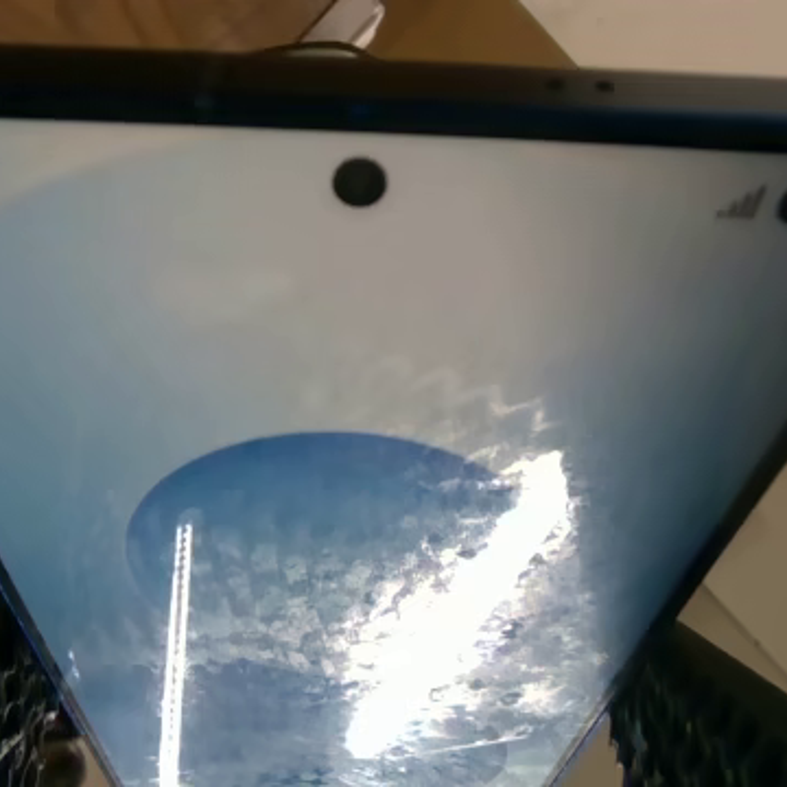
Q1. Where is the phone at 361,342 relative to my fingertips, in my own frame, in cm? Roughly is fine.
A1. right 0 centimetres, then up 5 centimetres, then back 2 centimetres

